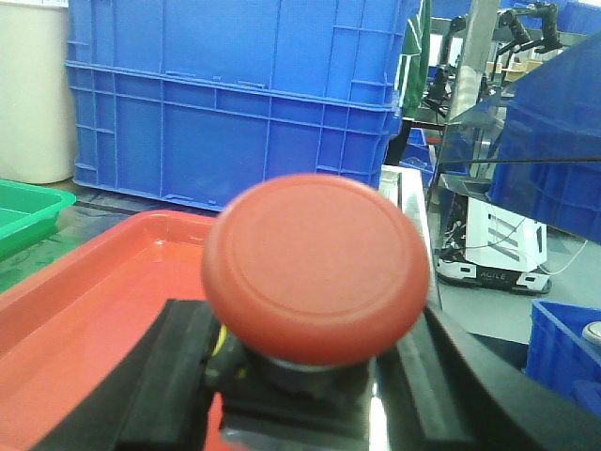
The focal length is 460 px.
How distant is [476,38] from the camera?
0.758 metres

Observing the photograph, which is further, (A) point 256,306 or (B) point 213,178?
(B) point 213,178

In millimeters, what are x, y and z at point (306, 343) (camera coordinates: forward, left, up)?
(74, -1, -21)

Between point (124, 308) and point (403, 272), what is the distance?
13.78 inches

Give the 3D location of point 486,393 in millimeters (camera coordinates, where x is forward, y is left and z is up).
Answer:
(77, -31, -30)

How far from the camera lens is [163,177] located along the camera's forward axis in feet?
2.003

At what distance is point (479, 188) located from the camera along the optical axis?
0.704 metres

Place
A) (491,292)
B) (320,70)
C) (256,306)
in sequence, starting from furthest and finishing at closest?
1. (491,292)
2. (320,70)
3. (256,306)

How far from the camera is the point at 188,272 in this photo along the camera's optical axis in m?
0.453

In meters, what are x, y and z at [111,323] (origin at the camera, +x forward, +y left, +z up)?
(0.363, 0.146, -0.088)

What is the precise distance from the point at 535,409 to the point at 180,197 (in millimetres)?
579

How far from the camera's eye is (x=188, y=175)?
603 millimetres

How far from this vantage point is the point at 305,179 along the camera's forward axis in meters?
0.095

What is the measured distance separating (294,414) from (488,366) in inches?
1.44

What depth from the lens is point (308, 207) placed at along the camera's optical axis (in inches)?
3.55

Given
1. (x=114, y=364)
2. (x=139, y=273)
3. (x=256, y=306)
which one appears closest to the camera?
(x=256, y=306)

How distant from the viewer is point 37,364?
12.38 inches

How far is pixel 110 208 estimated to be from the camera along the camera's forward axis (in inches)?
23.46

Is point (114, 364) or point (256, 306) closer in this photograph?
point (256, 306)

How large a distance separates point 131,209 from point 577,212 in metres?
0.543

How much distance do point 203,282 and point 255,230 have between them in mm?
13

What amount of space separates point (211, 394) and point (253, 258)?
0.030 metres
